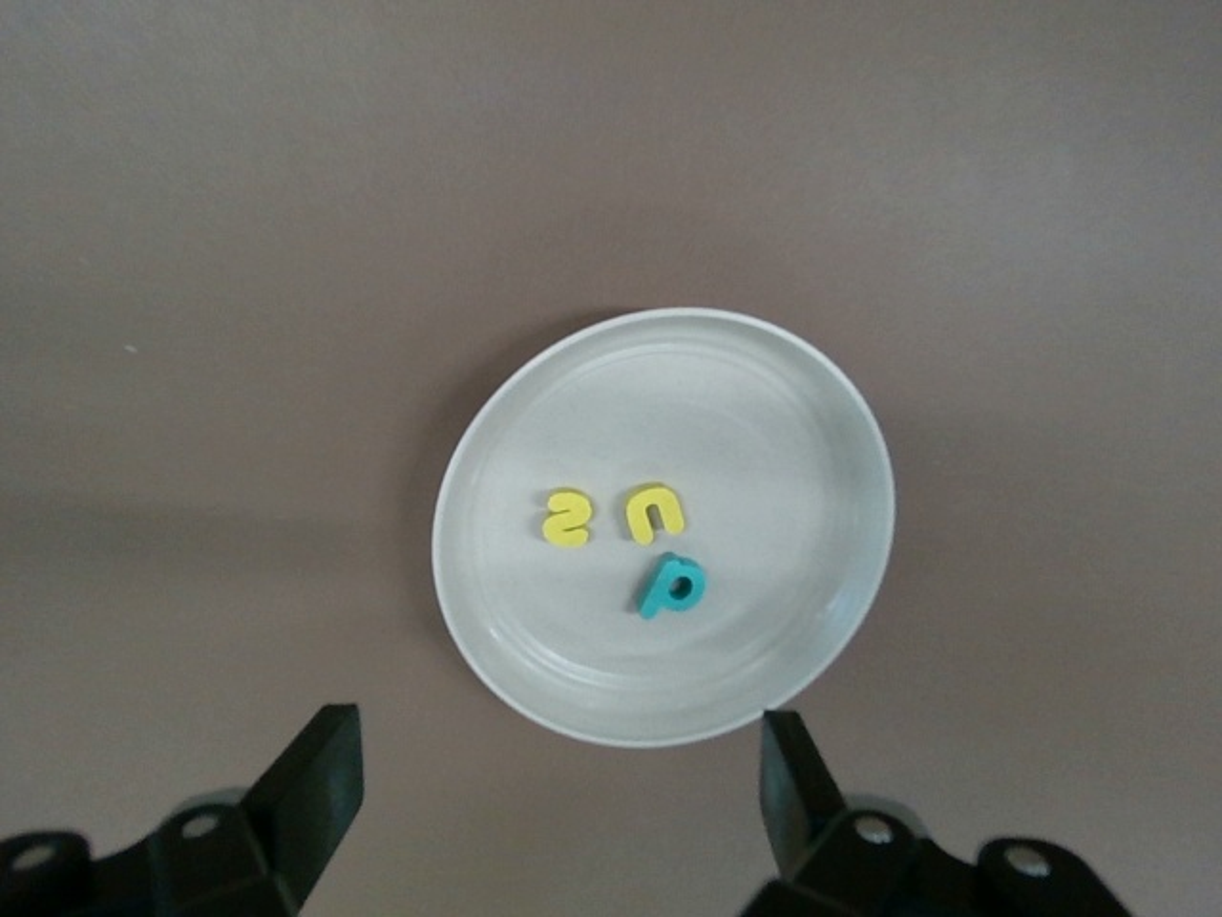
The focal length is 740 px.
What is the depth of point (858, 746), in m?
0.390
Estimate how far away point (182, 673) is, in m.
0.320
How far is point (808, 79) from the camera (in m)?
0.288
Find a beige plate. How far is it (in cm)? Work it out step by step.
Location: (802, 381)
Edges: (450, 634), (876, 421)
Size in pixels = √((876 − 450)² + (634 − 421)²) = 476 px
True size ≈ 19.9 cm
Depth = focal length × true size ÷ size in pixels = 740 × 19.9 ÷ 476 = 30.9 cm
